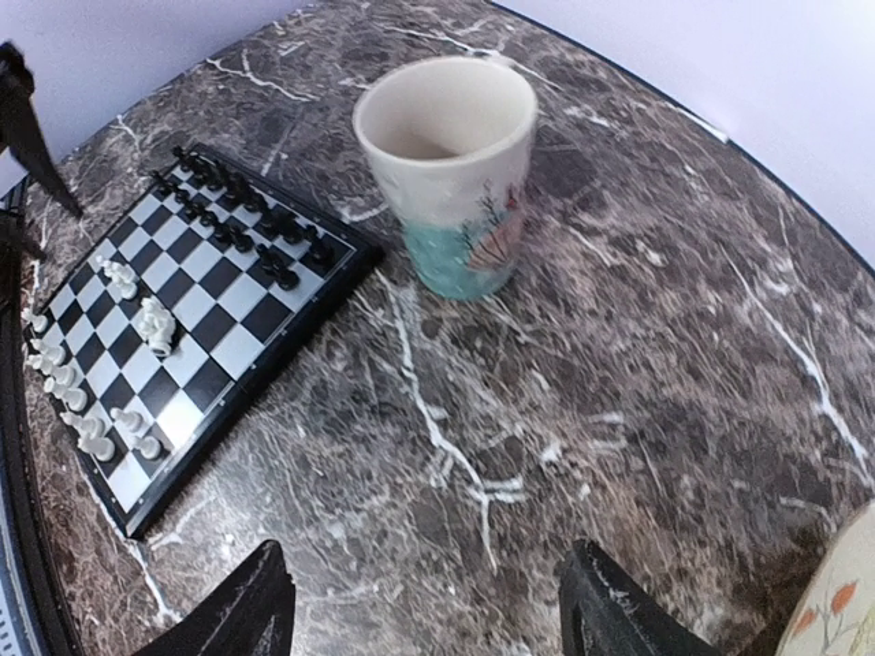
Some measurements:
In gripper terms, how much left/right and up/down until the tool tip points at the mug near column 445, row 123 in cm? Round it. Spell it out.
right one centimetre, up eight centimetres
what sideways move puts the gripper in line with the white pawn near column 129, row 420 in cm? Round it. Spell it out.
left twenty-two centimetres
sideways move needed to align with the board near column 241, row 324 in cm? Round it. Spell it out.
left thirteen centimetres
